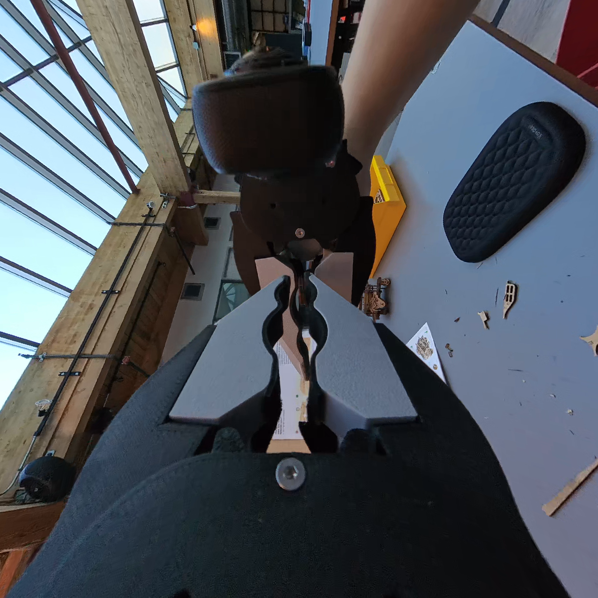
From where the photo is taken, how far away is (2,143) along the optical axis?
3.382m

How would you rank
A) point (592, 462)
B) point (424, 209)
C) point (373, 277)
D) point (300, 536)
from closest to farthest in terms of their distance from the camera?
1. point (300, 536)
2. point (592, 462)
3. point (424, 209)
4. point (373, 277)

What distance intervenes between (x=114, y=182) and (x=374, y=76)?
6018mm

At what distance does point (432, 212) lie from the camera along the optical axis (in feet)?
1.577

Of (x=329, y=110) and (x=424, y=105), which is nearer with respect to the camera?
(x=329, y=110)

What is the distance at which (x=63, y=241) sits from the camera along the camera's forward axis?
3.822 metres

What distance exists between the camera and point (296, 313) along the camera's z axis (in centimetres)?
18.1

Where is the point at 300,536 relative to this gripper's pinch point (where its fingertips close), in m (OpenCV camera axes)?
(0.001, 0.054, -0.110)

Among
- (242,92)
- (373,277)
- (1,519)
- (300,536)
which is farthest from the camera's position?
(1,519)

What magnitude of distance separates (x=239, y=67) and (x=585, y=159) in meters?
0.341

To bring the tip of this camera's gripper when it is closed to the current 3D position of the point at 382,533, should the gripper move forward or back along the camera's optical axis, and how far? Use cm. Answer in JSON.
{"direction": "back", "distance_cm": 11.0}

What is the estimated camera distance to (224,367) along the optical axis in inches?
3.07

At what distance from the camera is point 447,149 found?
1.446ft

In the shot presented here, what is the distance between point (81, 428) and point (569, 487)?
12.356 ft

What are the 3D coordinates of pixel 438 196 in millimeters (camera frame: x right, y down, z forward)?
(259, -190, 465)

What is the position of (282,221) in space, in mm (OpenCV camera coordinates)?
(-10, -47, 154)

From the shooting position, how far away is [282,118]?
0.219 feet

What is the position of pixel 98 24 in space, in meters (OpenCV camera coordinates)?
(-2.395, -3.283, 3.003)

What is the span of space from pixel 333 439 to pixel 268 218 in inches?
5.24

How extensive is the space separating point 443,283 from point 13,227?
5035 mm

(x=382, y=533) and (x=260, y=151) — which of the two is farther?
(x=260, y=151)

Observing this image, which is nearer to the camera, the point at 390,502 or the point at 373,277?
the point at 390,502

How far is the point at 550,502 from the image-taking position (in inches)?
10.30

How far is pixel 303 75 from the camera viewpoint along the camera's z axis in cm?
6.2

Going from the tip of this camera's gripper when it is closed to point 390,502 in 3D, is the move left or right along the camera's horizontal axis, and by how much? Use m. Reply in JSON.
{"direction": "right", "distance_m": 0.017}

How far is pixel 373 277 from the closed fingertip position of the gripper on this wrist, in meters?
0.682

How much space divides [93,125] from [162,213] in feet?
6.716
